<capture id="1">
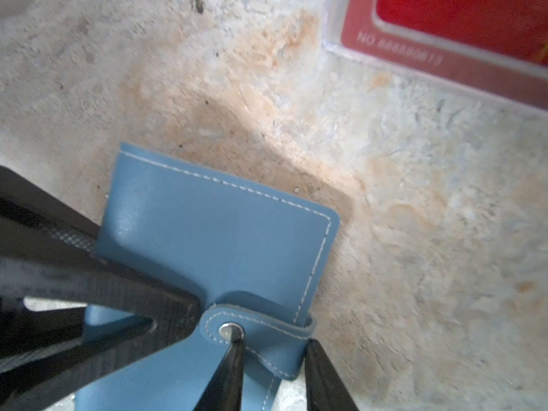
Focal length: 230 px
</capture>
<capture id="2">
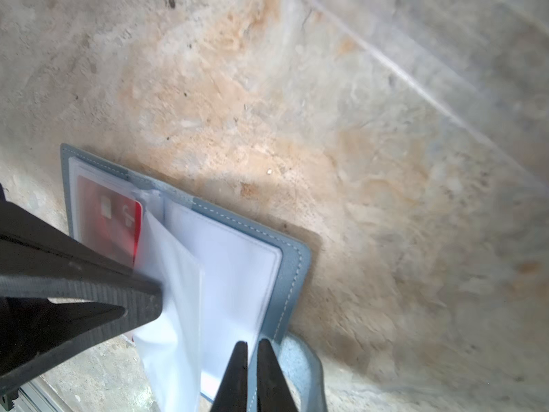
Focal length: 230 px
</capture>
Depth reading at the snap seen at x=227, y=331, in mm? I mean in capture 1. 82 mm
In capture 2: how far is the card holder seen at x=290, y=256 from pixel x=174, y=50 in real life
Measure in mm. 100 mm
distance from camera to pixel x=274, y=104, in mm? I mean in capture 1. 96 mm
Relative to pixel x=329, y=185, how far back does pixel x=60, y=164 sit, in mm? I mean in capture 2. 53 mm
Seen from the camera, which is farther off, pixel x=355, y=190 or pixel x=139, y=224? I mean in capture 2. pixel x=139, y=224
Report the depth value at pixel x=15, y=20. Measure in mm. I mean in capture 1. 123 mm
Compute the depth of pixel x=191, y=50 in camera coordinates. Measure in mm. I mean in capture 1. 103 mm
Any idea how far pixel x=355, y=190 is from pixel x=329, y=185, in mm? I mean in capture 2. 9 mm
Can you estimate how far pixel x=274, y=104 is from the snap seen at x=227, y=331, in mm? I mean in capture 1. 84 mm
